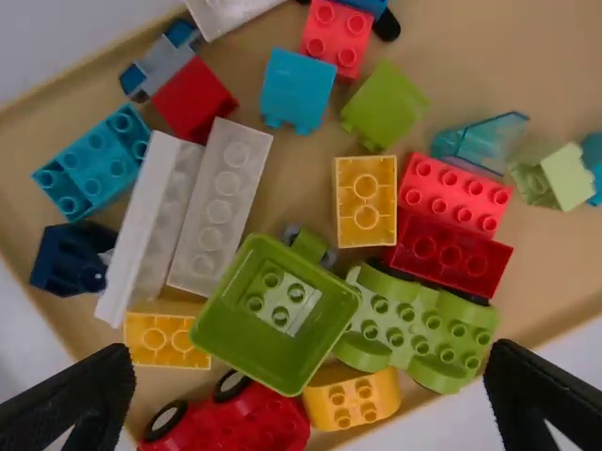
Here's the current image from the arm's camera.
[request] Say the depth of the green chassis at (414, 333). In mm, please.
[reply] about 208 mm
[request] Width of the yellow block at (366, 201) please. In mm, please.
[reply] about 33 mm
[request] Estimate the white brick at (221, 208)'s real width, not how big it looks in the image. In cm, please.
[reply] about 3.3 cm
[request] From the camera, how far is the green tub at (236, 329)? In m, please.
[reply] about 0.184 m
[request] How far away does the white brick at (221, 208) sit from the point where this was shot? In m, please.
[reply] about 0.204 m
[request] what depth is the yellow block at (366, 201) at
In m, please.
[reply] about 0.196 m
